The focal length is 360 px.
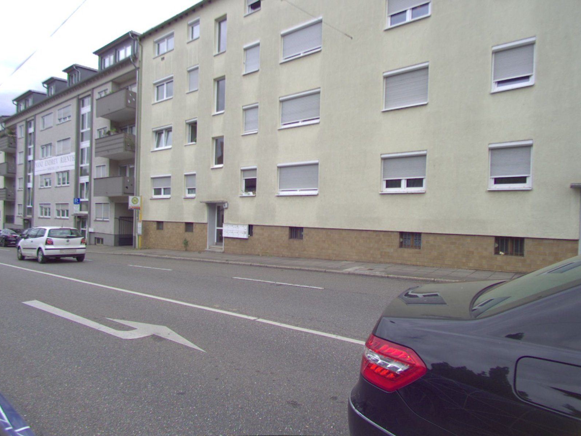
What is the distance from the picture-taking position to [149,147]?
74.3 feet

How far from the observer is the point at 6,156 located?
1628 inches

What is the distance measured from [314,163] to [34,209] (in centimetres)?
3348

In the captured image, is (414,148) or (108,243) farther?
(108,243)

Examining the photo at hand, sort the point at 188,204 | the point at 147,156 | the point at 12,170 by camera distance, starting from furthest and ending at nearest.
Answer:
the point at 12,170, the point at 147,156, the point at 188,204

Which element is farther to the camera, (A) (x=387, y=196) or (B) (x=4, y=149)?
(B) (x=4, y=149)

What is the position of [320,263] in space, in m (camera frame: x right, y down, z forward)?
(1.14, 1.68, 13.77)

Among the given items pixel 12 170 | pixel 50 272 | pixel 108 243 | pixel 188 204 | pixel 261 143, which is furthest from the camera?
pixel 12 170

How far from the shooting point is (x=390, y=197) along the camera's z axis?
42.7 feet

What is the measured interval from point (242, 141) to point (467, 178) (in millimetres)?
10224

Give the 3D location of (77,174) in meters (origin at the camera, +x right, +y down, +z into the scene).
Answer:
(-17.55, -3.44, 29.40)

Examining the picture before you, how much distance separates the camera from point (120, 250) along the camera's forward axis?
2396 cm

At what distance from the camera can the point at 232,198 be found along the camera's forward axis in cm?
1796

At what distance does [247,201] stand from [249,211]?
488 millimetres

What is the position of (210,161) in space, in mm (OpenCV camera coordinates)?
(-4229, -2910, 19064)

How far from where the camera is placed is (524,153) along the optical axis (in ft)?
35.2

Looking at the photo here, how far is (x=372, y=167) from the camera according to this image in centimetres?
1345

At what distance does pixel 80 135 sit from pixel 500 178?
99.7 ft

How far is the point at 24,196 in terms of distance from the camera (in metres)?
37.1

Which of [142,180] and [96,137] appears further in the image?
[96,137]

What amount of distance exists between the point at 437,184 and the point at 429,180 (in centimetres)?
30

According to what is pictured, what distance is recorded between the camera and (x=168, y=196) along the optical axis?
70.7 feet

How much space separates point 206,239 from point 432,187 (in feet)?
38.6
